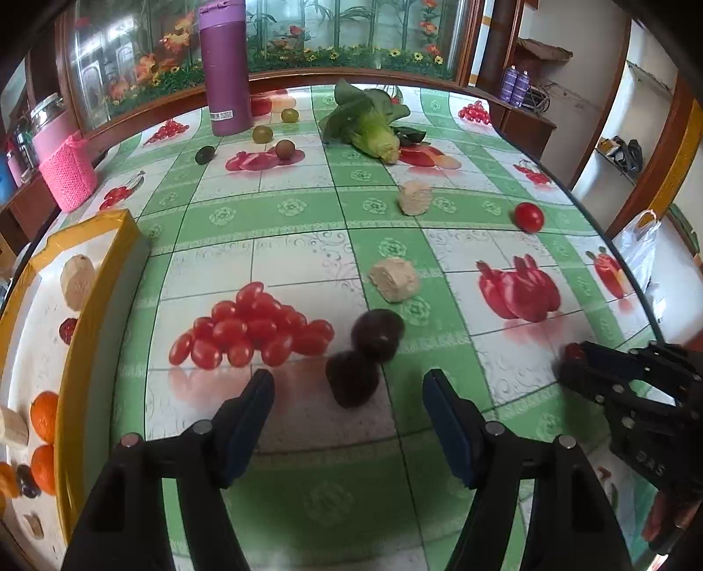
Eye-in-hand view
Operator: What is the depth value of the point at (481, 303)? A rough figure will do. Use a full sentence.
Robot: The depth of the point at (481, 303) is 6 in.
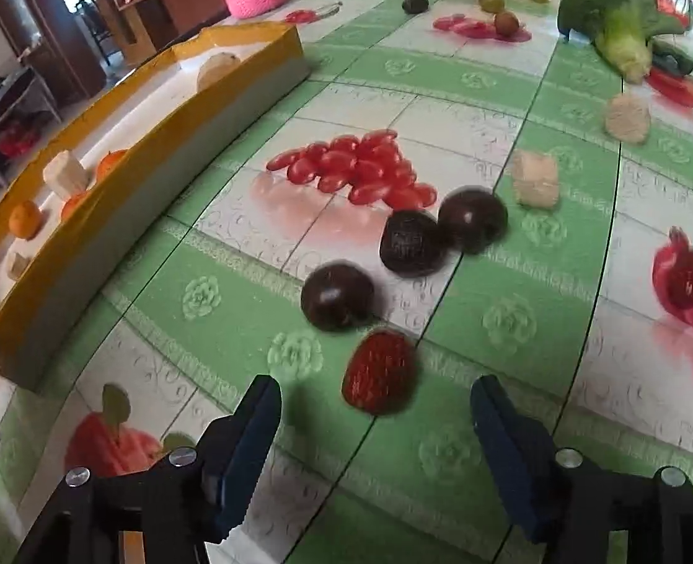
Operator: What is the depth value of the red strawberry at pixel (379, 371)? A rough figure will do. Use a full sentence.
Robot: The depth of the red strawberry at pixel (379, 371) is 5 in.
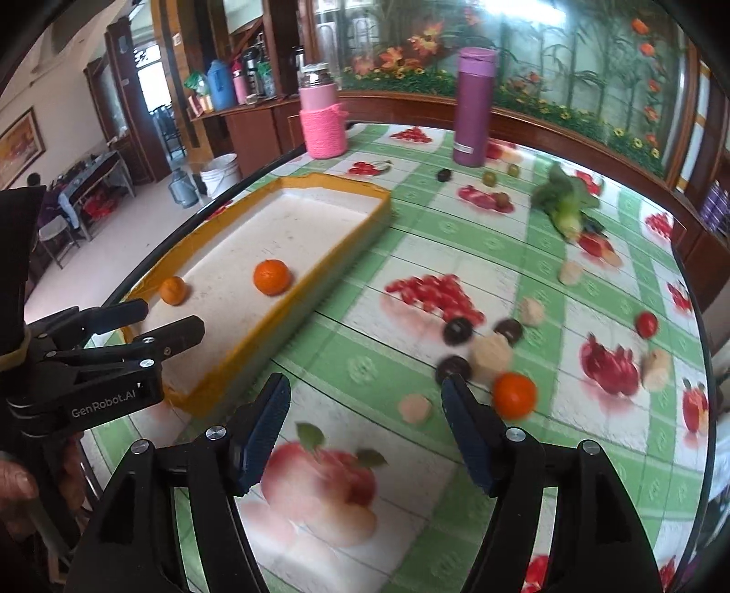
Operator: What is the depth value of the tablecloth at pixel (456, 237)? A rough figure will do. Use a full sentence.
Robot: The depth of the tablecloth at pixel (456, 237) is 12 in.
